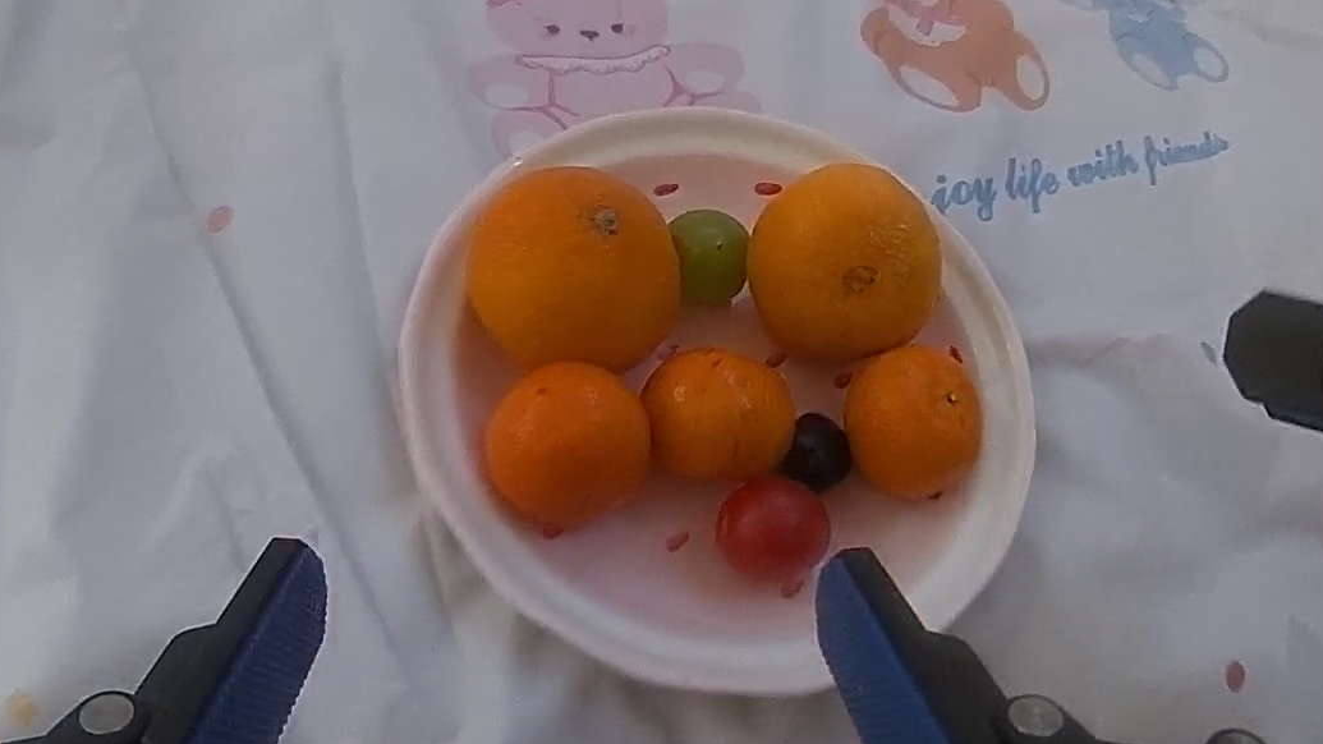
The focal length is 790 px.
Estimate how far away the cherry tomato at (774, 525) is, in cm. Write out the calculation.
Actual size ~ 3.0 cm
Opposite edges: (740, 577), (802, 485)
Size in pixels = sqrt((802 - 740)**2 + (577 - 485)**2) = 111 px
Depth = focal length * actual size / size in pixels = 790 * 3.0 / 111 = 21.4 cm
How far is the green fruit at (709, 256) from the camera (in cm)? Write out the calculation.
Actual size ~ 3.1 cm
Opposite edges: (708, 210), (711, 305)
Size in pixels = sqrt((711 - 708)**2 + (305 - 210)**2) = 95 px
Depth = focal length * actual size / size in pixels = 790 * 3.1 / 95 = 25.8 cm
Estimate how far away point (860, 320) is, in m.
0.218
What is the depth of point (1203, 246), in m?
0.268
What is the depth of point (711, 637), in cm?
19.7
